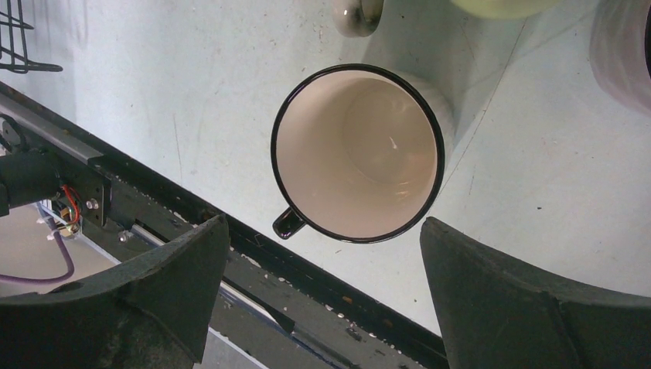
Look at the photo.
[INFO] camera depth of point (450,39) (metres): 0.214
[INFO] point (265,212) ↔ point (192,293) distance (metres): 0.209
[INFO] distance camera to point (265,212) (metres): 0.316
[INFO] point (624,208) range from camera (metres): 0.201
